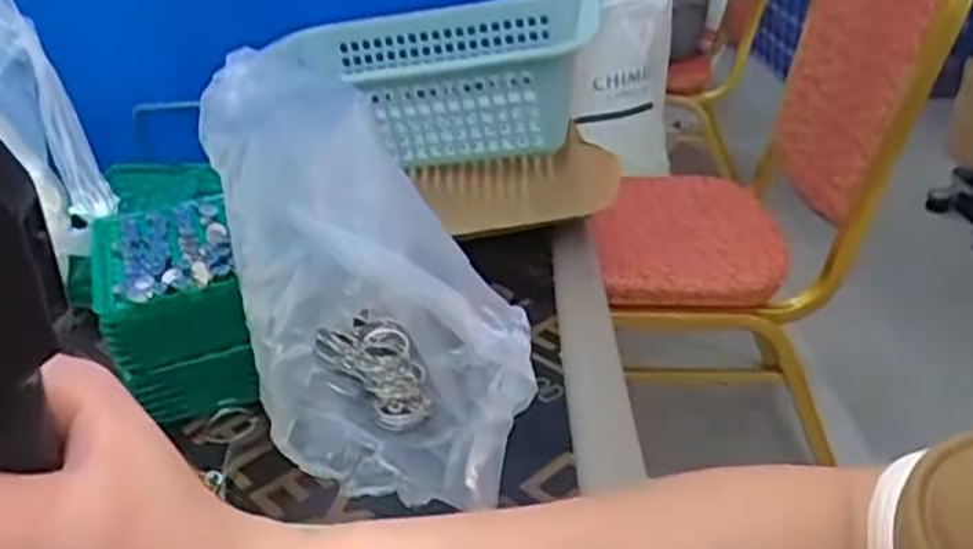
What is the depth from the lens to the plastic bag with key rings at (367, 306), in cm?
42.1
